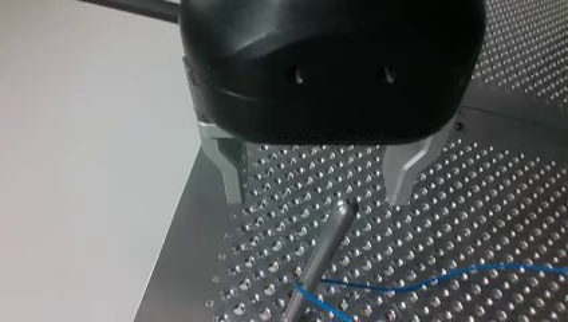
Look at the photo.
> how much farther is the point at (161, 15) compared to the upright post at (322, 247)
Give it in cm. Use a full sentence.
The point at (161, 15) sits deeper in the scene than the upright post at (322, 247), by 37.3 centimetres.
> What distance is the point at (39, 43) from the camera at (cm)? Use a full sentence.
The estimated depth of the point at (39, 43) from the camera is 49.5 centimetres.
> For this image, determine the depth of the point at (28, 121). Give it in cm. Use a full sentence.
From the lens, the point at (28, 121) is about 41.6 centimetres away.
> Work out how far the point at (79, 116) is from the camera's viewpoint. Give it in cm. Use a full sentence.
The depth of the point at (79, 116) is 43.3 centimetres.
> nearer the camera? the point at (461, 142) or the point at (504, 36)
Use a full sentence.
In this photo, of the point at (461, 142) and the point at (504, 36), the one closer to the camera is the point at (461, 142).
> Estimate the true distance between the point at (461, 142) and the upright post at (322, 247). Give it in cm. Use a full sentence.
The point at (461, 142) and the upright post at (322, 247) are 33.0 centimetres apart.
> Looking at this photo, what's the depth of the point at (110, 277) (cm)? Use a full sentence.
The distance from the camera to the point at (110, 277) is 32.6 centimetres.
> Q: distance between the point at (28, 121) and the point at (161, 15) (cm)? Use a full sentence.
As the crow flies, the point at (28, 121) to the point at (161, 15) is 26.3 centimetres.
